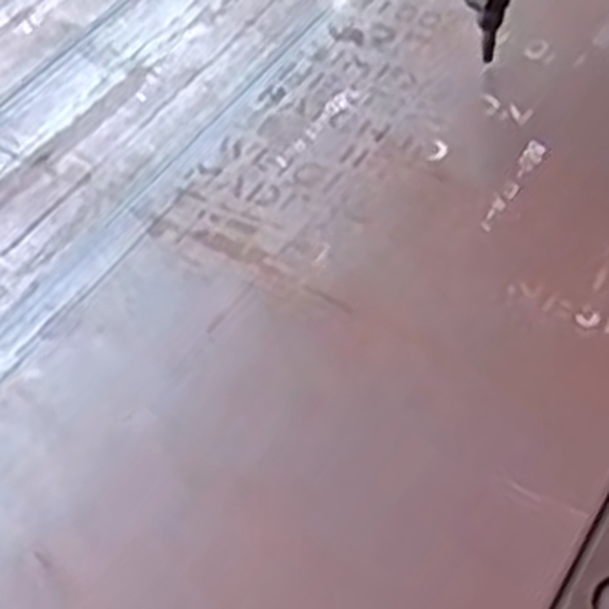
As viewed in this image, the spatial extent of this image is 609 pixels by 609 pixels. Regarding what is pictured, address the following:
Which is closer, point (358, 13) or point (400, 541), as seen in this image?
point (400, 541)

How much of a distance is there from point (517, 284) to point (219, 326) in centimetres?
25.4

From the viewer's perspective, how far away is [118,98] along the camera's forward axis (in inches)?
47.39

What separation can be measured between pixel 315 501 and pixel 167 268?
0.884ft

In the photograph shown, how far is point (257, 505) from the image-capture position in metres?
0.88

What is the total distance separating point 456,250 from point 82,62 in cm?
47.6

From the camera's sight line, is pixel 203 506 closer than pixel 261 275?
Yes

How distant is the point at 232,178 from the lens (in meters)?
1.11

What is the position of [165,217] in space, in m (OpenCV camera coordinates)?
(-0.125, -0.079, 1.084)

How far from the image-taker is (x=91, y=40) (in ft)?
4.21

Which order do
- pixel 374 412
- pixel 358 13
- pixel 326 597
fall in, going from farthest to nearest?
pixel 358 13 > pixel 374 412 > pixel 326 597

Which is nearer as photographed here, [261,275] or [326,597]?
[326,597]

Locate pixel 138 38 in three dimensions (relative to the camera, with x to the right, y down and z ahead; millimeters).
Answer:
(-175, -282, 1271)

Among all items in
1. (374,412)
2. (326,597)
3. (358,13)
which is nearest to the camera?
(326,597)

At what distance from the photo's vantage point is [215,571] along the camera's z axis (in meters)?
0.85

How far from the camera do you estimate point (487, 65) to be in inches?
46.69

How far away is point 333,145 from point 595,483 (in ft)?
1.47

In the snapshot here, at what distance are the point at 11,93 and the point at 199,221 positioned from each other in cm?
29.1

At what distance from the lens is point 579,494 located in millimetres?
847

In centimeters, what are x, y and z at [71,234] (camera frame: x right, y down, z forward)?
(-20.8, -6.3, 108.1)

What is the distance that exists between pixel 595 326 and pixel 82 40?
659 mm

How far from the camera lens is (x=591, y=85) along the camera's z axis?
1.19 m

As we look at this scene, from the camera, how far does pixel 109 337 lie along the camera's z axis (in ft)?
3.26
